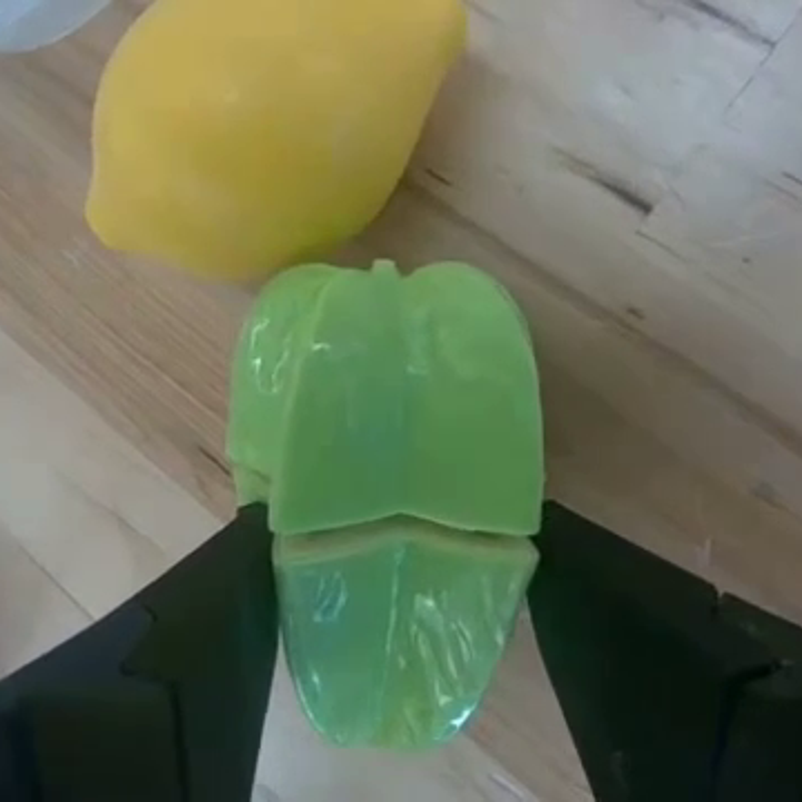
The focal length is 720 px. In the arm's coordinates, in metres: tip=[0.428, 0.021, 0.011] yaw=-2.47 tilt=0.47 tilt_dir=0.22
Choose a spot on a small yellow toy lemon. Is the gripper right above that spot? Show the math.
Small yellow toy lemon: at (266, 116)
Spot straight below the gripper: (406, 527)
Gap right in the image: about -0.015 m
Gap up in the image: about 0.058 m
Image right, in the arm's axes = (cos(yaw), sin(yaw)) = (cos(-2.47), sin(-2.47)) = (-0.783, -0.622)
Image up, in the arm's axes = (-sin(yaw), cos(yaw)) = (0.622, -0.783)
Move = gap right * image right + gap up * image up = -0.015 * (-0.783, -0.622) + 0.058 * (0.622, -0.783) = (0.048, -0.036) m
Goal = tip + move = (0.428, 0.021) + (0.048, -0.036) = (0.476, -0.015) m
Distance to move = sqrt(0.048^2 + (-0.036)^2) = 0.060 m
Lined up (within 0.02 m)? 0.060 >= 0.02, so no
